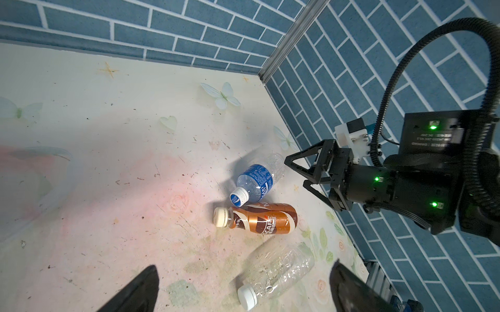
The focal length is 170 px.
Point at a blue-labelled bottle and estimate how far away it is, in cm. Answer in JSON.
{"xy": [256, 181], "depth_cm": 34.2}
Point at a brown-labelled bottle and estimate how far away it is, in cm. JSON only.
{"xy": [262, 218], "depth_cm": 32.6}
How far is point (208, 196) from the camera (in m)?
0.34
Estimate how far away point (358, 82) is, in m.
0.49
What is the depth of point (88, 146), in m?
0.27
